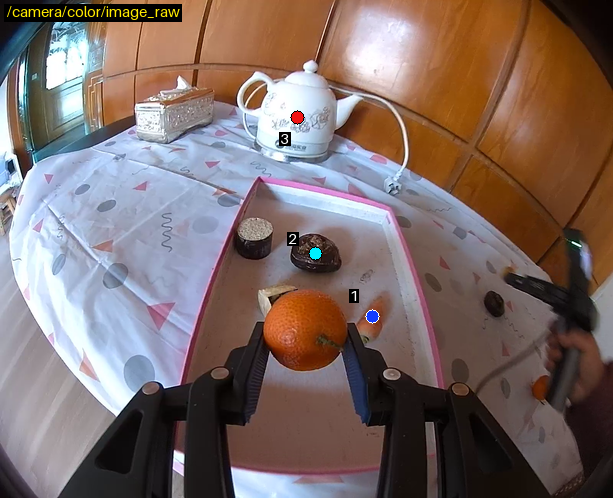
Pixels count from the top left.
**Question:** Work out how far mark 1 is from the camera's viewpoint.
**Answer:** about 19.1 cm

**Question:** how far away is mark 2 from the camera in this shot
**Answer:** about 21.9 cm

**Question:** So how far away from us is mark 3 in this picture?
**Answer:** about 34.0 cm

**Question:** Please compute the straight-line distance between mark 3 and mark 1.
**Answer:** about 33.7 cm

